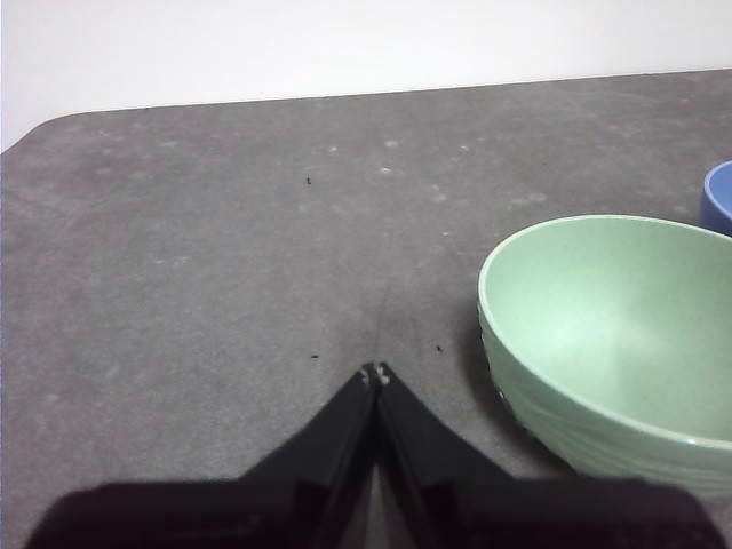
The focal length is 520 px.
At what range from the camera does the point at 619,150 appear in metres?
0.55

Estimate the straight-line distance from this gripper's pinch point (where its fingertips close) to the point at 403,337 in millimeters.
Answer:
201

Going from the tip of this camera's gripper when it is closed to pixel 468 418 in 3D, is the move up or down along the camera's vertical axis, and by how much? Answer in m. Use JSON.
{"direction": "down", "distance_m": 0.045}

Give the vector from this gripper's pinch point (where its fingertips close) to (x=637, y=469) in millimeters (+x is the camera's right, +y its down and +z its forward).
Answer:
(91, 38, 59)

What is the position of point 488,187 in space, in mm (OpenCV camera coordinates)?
(108, -84, 494)

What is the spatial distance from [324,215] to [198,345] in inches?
7.00

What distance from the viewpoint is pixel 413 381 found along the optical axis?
0.965 feet

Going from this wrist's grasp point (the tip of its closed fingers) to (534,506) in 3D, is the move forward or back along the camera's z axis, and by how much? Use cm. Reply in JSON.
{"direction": "back", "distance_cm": 6.9}

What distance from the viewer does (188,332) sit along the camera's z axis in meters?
0.33

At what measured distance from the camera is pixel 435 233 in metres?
0.43

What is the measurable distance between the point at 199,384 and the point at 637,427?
8.83 inches

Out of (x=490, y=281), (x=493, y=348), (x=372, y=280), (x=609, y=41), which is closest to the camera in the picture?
(x=493, y=348)

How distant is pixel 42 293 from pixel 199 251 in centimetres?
11.1

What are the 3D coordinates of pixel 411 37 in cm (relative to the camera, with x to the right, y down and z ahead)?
(5.0, -33.2, 72.8)

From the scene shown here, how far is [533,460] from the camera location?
0.25m

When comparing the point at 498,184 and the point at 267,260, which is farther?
the point at 498,184

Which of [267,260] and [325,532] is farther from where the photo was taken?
[267,260]

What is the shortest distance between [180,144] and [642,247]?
20.40 inches

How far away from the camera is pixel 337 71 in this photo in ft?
2.44

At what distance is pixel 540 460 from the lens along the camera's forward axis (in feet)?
0.82

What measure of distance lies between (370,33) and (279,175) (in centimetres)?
31.2

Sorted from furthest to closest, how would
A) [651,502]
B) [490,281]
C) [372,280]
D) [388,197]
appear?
[388,197] > [372,280] > [490,281] > [651,502]

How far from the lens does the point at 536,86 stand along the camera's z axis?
0.76 metres

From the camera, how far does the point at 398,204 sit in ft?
1.55

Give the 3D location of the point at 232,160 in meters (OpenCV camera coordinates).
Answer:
(-0.156, -0.126, 0.570)

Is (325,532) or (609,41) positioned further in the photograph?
(609,41)

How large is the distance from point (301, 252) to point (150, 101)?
47.0 cm
